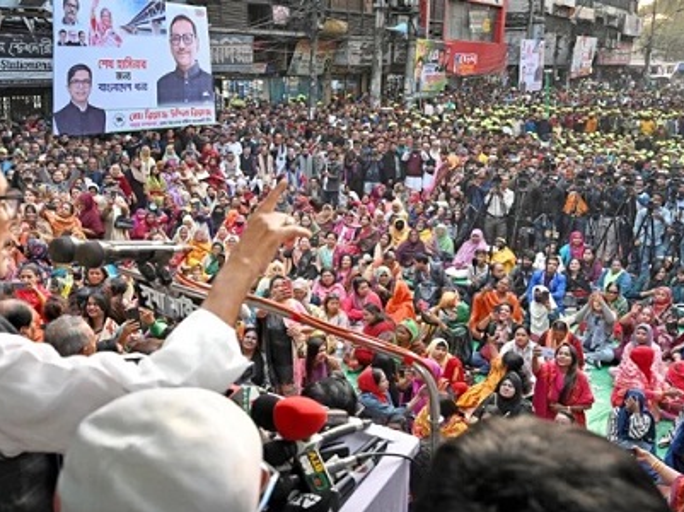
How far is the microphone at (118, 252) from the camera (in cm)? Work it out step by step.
Opposite edges: (48, 243), (188, 250)
Physical size parallel to the image plane ≈ 25.0 cm
Size in the image = √((188 − 48)² + (250 − 243)²) = 140 px
Focal length ≈ 780 px
Distance = focal length × physical size ÷ size in the image = 780 × 25.0 ÷ 140 = 139.3 cm
